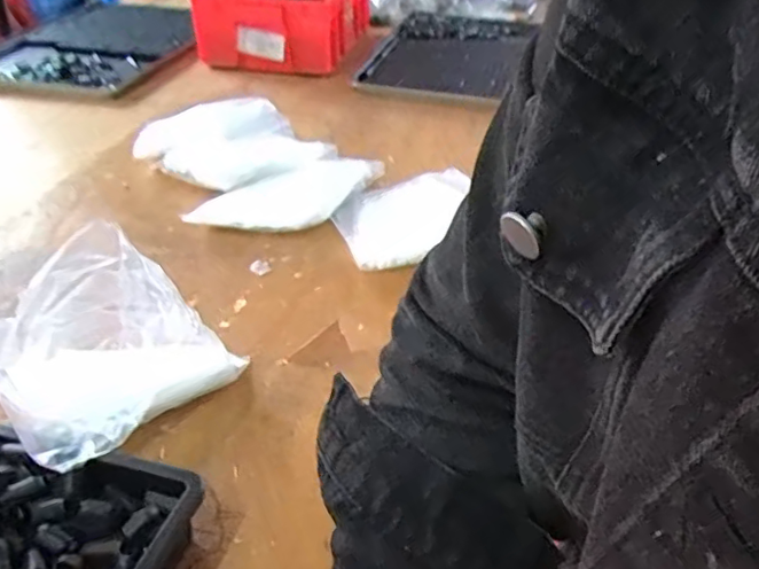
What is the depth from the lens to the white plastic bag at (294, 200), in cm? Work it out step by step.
Edges: (193, 224), (378, 162)
Physical size across the line of sight ≈ 26.8 cm
Size in pixels = √((378 − 193)² + (224 − 162)²) = 195 px
Focal length ≈ 670 px
Distance = focal length × physical size ÷ size in pixels = 670 × 26.8 ÷ 195 = 92.1 cm
